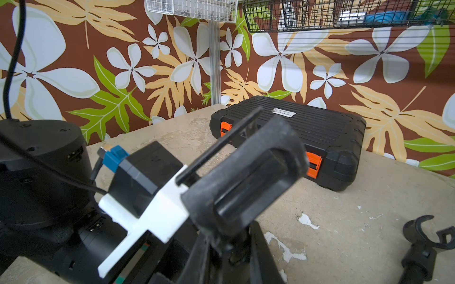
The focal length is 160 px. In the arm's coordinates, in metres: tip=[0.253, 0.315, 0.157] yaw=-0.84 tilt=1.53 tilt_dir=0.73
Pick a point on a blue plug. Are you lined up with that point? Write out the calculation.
Blue plug: pixel (114, 155)
Spot straight below the gripper: below the picture
Error right in the picture: about -0.069 m
Error up in the picture: about 0.023 m
Picture right, in the arm's axes = (cos(yaw), sin(yaw)) = (cos(-0.84), sin(-0.84)) = (0.667, -0.745)
Picture up, in the arm's axes = (-sin(yaw), cos(yaw)) = (0.745, 0.667)
Move = error right * picture right + error up * picture up = -0.069 * (0.667, -0.745) + 0.023 * (0.745, 0.667) = (-0.029, 0.067) m
Target = tip + move = (0.253, 0.315) + (-0.029, 0.067) = (0.224, 0.382) m
Length of the move = sqrt((-0.029)^2 + 0.067^2) = 0.073 m
Lined up (within 0.02 m)? 0.073 >= 0.02, so no
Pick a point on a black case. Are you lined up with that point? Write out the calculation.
Black case: pixel (307, 127)
Spot straight below the gripper: below the picture
Error right in the picture: about 0.195 m
Error up in the picture: about 0.301 m
Picture right, in the arm's axes = (cos(yaw), sin(yaw)) = (cos(-0.84), sin(-0.84)) = (0.667, -0.745)
Picture up, in the arm's axes = (-sin(yaw), cos(yaw)) = (0.745, 0.667)
Move = error right * picture right + error up * picture up = 0.195 * (0.667, -0.745) + 0.301 * (0.745, 0.667) = (0.354, 0.055) m
Target = tip + move = (0.253, 0.315) + (0.354, 0.055) = (0.607, 0.370) m
Length of the move = sqrt(0.354^2 + 0.055^2) = 0.358 m
Lined up (within 0.02 m)? 0.358 >= 0.02, so no
